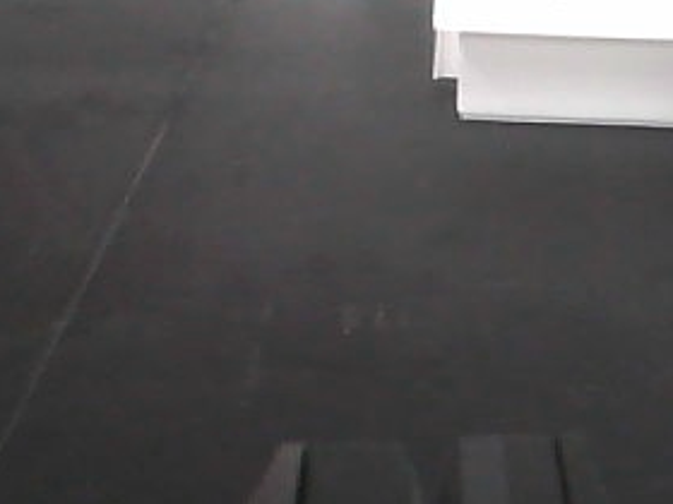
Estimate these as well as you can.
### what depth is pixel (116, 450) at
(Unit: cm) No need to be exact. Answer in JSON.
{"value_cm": 37}

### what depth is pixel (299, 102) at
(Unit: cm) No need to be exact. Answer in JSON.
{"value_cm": 58}

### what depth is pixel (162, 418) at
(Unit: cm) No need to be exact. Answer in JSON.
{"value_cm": 38}

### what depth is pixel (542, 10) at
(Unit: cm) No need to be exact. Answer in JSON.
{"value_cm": 51}

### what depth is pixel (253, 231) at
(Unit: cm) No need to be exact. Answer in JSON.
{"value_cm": 47}

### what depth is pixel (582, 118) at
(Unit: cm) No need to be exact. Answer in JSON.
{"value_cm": 55}

